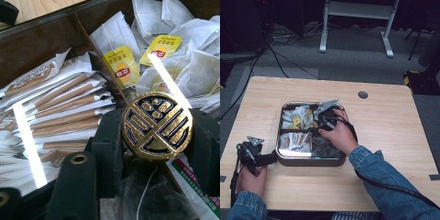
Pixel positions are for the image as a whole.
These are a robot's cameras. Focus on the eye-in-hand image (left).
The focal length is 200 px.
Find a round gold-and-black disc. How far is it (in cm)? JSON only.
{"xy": [156, 126], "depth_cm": 8.9}
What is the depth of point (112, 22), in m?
0.171
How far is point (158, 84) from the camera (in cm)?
14.3
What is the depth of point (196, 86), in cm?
14.9
